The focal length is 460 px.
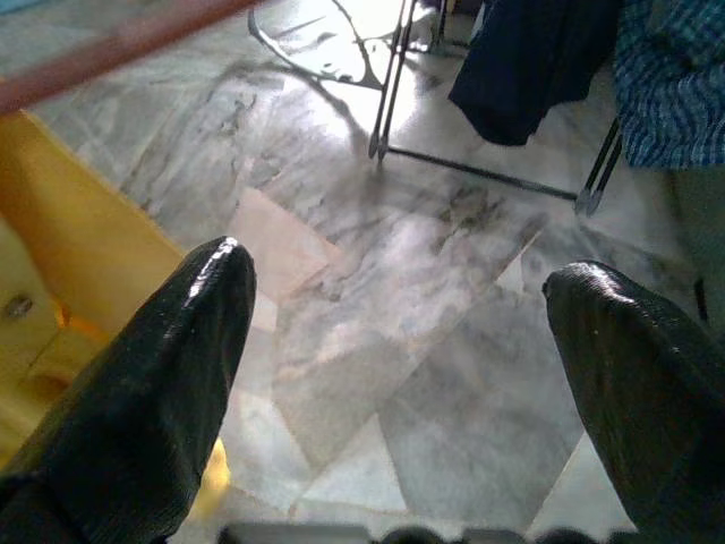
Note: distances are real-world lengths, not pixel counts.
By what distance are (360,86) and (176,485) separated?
1479mm

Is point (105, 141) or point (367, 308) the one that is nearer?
point (367, 308)

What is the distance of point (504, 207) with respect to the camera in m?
1.167

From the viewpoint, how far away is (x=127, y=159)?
3.823 ft

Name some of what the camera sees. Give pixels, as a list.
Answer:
- yellow garment [69,228]

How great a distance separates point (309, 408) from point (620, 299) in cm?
77.4

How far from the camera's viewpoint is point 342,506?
2.314 ft

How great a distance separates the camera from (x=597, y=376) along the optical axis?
81 mm

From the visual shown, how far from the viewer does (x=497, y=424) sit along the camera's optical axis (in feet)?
2.661

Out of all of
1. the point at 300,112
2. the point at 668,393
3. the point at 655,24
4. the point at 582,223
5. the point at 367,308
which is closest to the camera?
the point at 668,393

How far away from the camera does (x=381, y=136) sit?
3.910 ft

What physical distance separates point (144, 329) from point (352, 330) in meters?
0.842

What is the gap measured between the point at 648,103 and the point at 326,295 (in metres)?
0.635

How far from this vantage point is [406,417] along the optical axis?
80.3 centimetres

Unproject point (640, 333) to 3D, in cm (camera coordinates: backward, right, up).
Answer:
(-7.0, 4.3, -1.0)

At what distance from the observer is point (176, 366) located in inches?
2.51

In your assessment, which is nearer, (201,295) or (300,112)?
(201,295)

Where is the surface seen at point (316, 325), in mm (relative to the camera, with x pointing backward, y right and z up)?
(-901, -96, -113)
